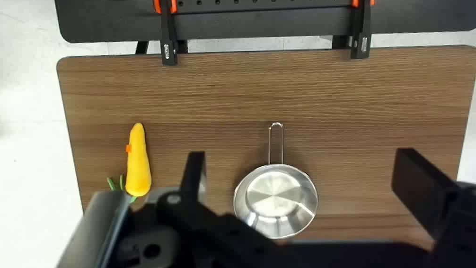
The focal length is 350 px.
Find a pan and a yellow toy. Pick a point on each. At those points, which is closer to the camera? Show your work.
Pan: pixel (275, 198), depth ~ 57.7 cm
Yellow toy: pixel (138, 165), depth ~ 51.5 cm
Comparison: 51.5 < 57.7
Closer: yellow toy
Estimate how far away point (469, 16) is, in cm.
47.6
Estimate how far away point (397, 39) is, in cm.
89.3
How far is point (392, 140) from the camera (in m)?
0.55
